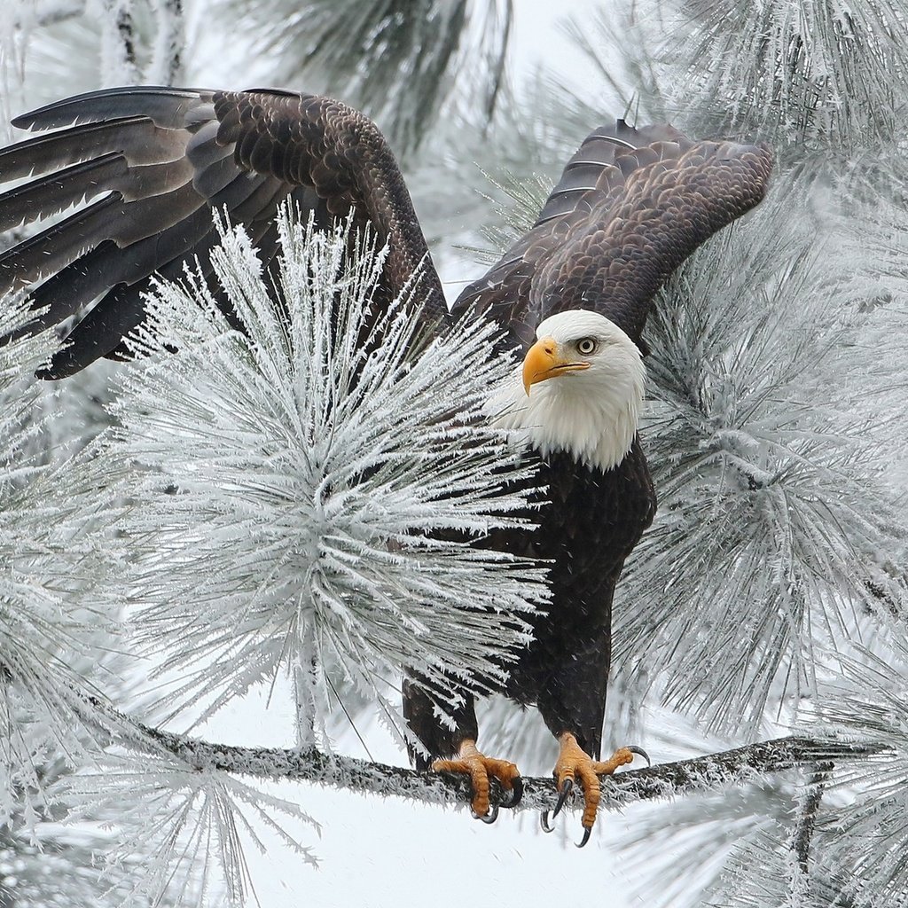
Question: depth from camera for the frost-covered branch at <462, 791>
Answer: roughly 183.0 cm

